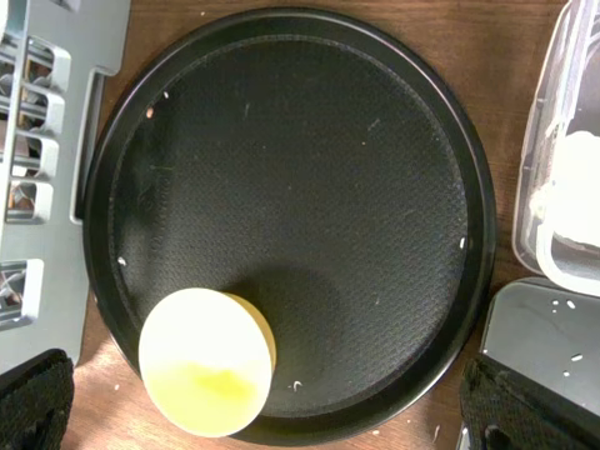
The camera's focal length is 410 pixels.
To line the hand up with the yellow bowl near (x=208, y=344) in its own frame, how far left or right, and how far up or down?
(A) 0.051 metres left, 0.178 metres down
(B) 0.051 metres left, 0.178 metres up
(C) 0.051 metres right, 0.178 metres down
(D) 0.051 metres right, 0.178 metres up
(A)
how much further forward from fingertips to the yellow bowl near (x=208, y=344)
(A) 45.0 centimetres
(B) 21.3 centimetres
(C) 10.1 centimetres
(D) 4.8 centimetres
(B)
